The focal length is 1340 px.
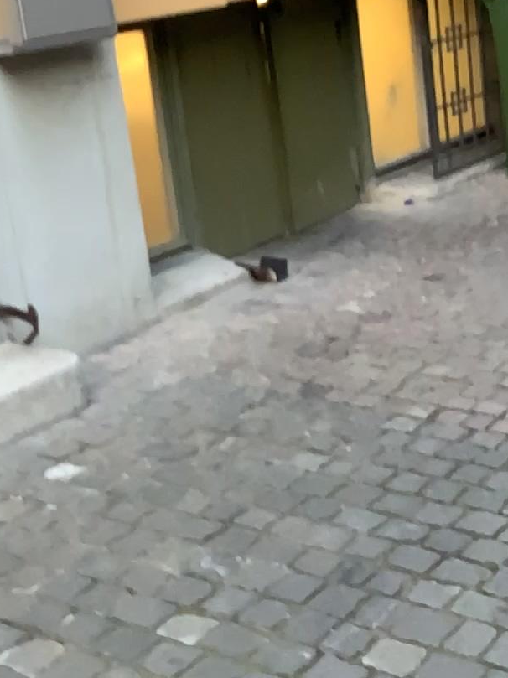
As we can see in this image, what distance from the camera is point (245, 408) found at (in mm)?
3893

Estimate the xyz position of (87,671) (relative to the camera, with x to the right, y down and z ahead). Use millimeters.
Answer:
(-316, 635, 2628)

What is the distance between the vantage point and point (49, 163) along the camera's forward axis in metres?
4.28

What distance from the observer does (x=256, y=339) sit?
4.48m

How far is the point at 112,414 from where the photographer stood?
3915mm

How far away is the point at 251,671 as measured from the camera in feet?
8.47

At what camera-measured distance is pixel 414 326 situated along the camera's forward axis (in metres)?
4.49

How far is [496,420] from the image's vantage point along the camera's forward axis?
365 centimetres

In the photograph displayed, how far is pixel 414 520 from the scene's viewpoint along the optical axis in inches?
123

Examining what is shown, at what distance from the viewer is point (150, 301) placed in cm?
494
